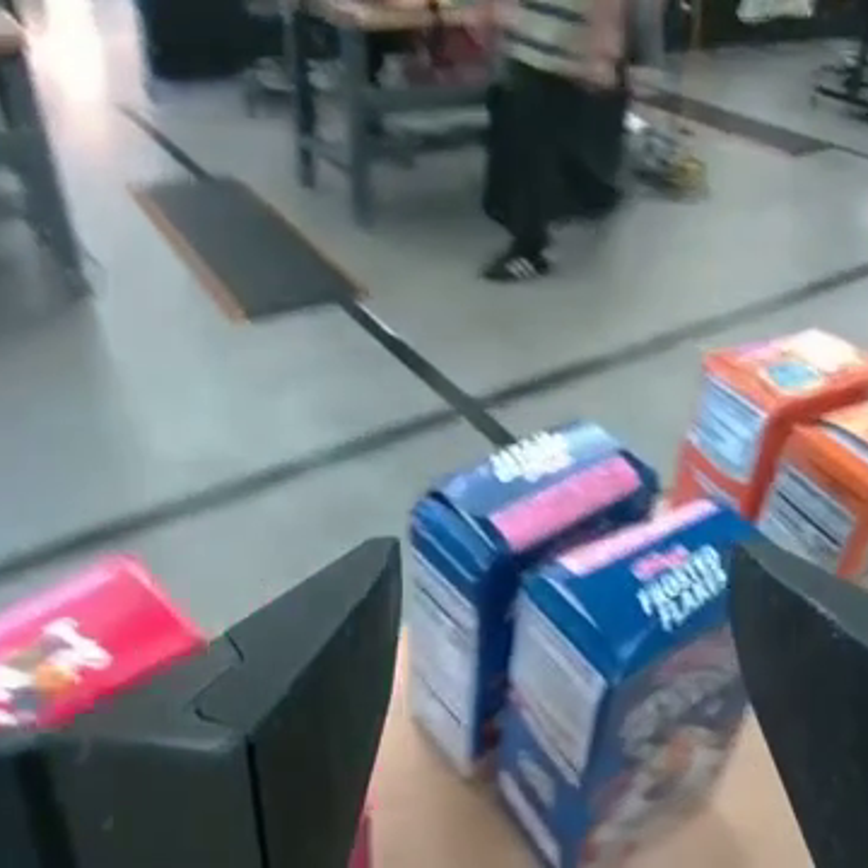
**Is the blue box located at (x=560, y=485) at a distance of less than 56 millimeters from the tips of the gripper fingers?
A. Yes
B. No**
B. No

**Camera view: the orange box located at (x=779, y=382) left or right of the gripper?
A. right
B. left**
A. right

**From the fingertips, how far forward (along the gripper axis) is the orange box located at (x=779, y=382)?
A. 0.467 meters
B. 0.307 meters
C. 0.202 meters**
C. 0.202 meters

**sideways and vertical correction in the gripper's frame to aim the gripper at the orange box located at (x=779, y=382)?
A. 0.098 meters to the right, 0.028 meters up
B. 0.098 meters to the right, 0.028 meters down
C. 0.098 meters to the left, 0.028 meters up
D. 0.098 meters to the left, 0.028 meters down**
B. 0.098 meters to the right, 0.028 meters down

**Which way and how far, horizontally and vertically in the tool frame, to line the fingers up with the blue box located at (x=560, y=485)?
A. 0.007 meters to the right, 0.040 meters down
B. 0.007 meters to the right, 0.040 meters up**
A. 0.007 meters to the right, 0.040 meters down

